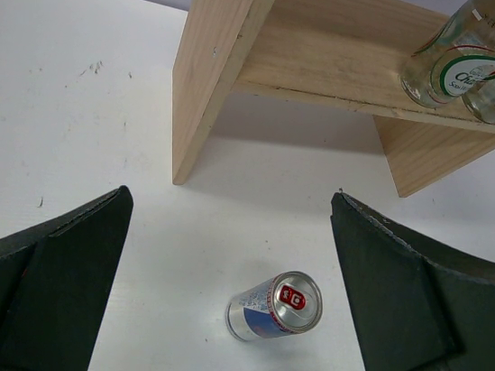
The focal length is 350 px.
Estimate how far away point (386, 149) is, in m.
0.635
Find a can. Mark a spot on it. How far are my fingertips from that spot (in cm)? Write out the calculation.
Where the fingertips would meet: at (229, 198), depth ≈ 14.9 cm
Can: at (284, 305), depth ≈ 30.4 cm
Forward = object depth − fingertip depth = 30.4 − 14.9 = 15.5 cm
Right of the fingertips ≈ 4.1 cm
Down from the fingertips ≈ 11.1 cm
Total distance = √(forward² + right² + down²) = √(15.5² + 4.1² + 11.1²) = 19.5 cm
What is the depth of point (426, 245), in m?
0.089
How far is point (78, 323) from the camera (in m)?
0.105
